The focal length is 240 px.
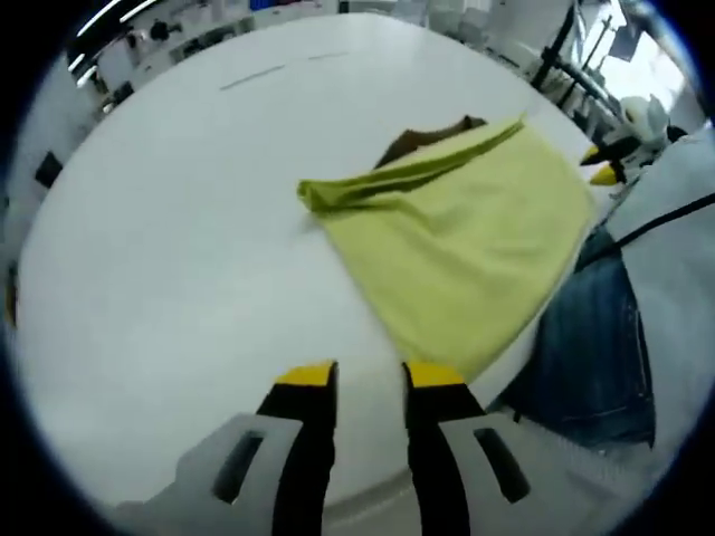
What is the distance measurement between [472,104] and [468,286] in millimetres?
313

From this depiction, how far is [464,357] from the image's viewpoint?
0.15 m

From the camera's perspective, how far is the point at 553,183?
0.769ft

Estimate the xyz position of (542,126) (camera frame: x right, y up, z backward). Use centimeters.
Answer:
(34.1, 26.4, -31.0)

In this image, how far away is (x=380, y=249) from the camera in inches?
7.13

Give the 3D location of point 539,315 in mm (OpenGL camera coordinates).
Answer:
(159, -49, -174)

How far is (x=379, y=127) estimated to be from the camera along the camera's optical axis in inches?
9.62

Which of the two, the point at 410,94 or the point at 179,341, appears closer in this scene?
the point at 179,341

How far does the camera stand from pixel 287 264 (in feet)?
0.58

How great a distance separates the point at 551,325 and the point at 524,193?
0.492 ft

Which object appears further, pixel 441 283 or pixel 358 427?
pixel 441 283

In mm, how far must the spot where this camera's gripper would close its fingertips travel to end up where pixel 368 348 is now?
35

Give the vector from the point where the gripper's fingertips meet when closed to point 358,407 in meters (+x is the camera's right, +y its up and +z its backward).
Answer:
(-0.004, -0.049, -0.018)

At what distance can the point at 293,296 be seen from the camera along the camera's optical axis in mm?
168

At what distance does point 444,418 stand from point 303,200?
17.0 cm

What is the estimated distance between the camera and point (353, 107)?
259 millimetres

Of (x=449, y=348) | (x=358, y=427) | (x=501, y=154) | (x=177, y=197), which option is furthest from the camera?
(x=501, y=154)

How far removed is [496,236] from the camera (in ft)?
0.64

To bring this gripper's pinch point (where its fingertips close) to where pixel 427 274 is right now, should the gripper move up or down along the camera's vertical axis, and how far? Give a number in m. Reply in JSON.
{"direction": "up", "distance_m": 0.042}

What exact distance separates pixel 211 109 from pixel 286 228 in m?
0.29

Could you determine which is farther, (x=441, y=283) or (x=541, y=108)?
(x=541, y=108)

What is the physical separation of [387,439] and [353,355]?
6.9 centimetres

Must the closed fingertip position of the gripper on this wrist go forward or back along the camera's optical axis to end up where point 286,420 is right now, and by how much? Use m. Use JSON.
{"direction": "back", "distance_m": 0.062}

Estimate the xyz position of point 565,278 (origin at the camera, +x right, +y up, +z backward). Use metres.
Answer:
(0.215, -0.018, -0.190)

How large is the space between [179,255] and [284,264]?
0.11 meters

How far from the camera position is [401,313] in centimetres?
16.5

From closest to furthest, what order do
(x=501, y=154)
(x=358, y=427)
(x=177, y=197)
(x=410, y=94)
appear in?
1. (x=358, y=427)
2. (x=177, y=197)
3. (x=501, y=154)
4. (x=410, y=94)
